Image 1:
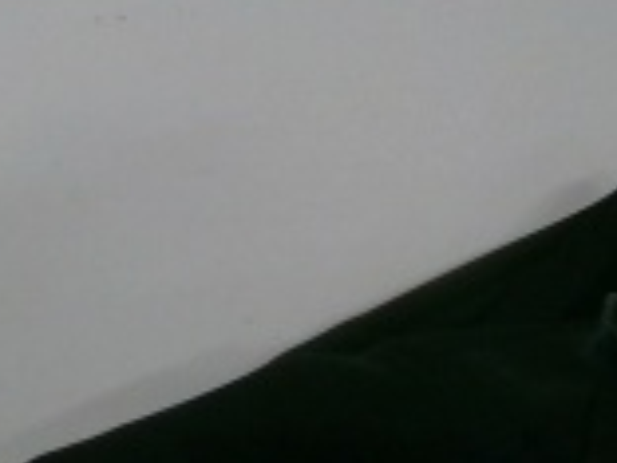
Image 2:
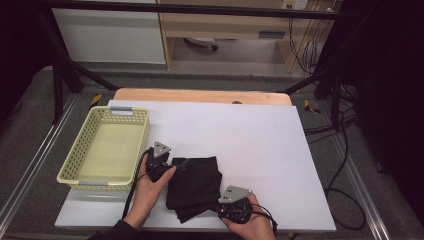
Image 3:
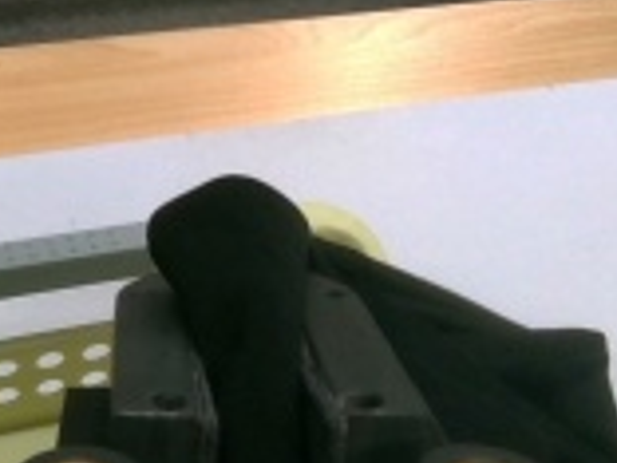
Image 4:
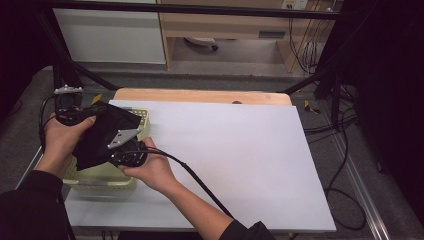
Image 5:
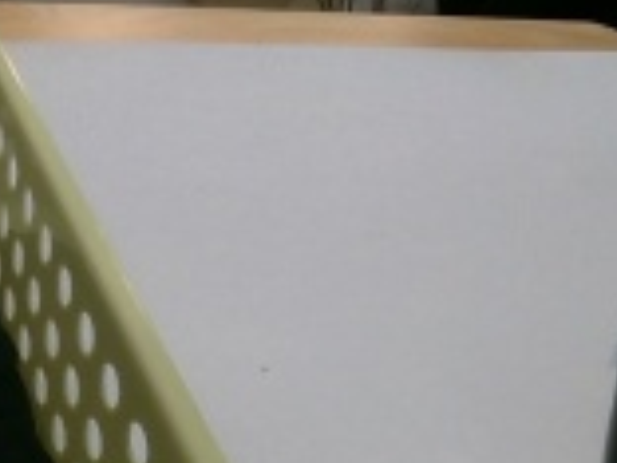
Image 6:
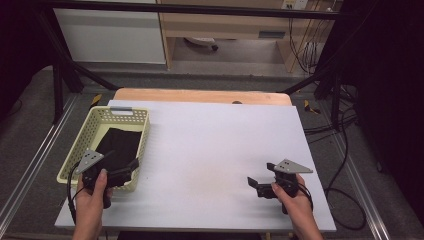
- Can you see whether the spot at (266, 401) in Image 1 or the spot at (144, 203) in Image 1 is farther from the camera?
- The spot at (144, 203) in Image 1.
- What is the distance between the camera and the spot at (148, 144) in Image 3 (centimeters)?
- Roughly 38.5 centimetres.
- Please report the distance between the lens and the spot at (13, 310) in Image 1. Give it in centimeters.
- 14.9 centimetres.
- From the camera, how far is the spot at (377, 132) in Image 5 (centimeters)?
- The spot at (377, 132) in Image 5 sits about 44.8 centimetres away.
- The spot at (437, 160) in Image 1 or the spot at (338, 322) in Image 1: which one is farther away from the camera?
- The spot at (437, 160) in Image 1 sits farther back.
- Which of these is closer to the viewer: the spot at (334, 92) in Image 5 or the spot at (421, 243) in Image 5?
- Closer: the spot at (421, 243) in Image 5
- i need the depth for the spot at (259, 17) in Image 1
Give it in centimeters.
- It's 22.3 centimetres away.
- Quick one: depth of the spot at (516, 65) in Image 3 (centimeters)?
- Approximately 52.8 centimetres.
